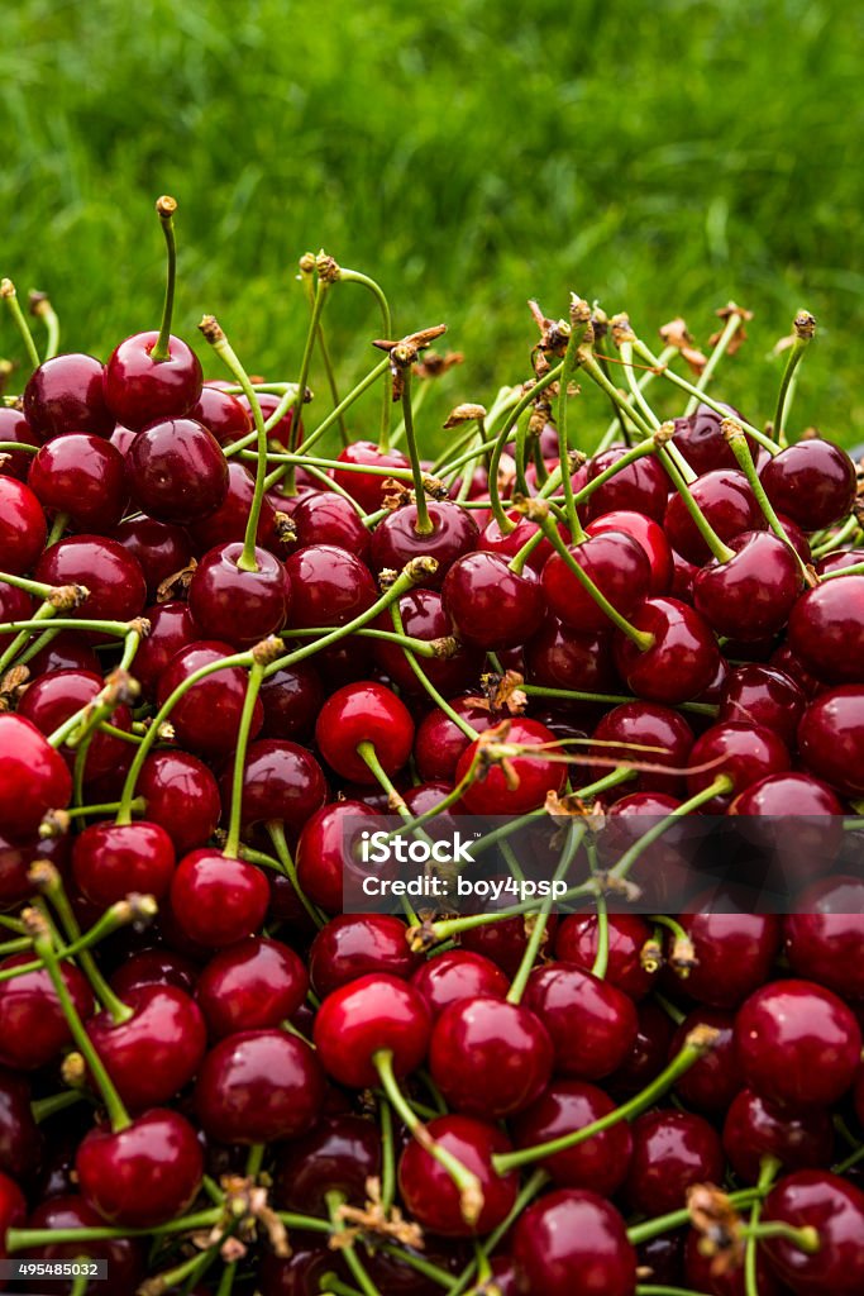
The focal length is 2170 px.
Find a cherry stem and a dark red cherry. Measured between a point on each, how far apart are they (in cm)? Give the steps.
Cherry stem: at (623, 1113), depth: about 38.1 cm
Dark red cherry: at (142, 1170), depth: about 37.5 cm
Difference across the image: about 8.4 cm
Depth difference = 38.1 - 37.5 = 0.6 cm
Distance = sqrt(difference across the image^2 + depth difference^2) = sqrt(8.4^2 + 0.6^2) = 8.4 cm
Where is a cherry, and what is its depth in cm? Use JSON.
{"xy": [259, 1087], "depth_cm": 38.6}
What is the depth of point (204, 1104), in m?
0.389
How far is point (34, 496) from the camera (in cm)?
44.9
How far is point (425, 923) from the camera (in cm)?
40.8
